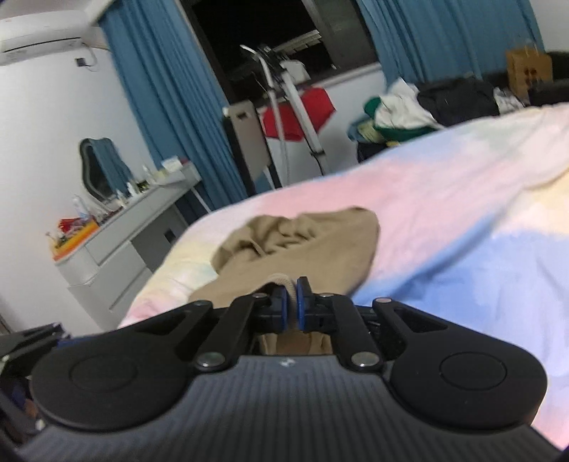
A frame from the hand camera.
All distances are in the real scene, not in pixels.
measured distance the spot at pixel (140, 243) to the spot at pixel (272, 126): 1187mm.
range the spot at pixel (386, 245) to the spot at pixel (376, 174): 217mm.
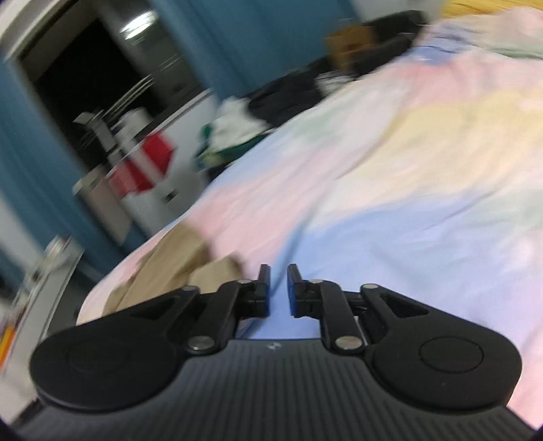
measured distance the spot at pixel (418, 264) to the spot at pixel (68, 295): 2200mm.
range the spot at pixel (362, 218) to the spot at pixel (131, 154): 1069mm.
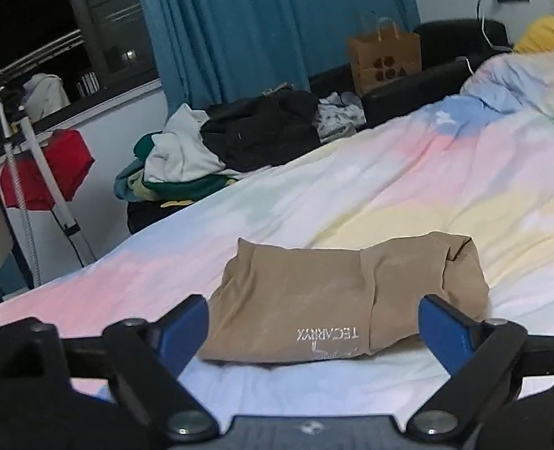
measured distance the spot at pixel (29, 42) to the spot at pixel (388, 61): 1757mm.
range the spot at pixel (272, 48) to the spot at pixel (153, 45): 530mm.
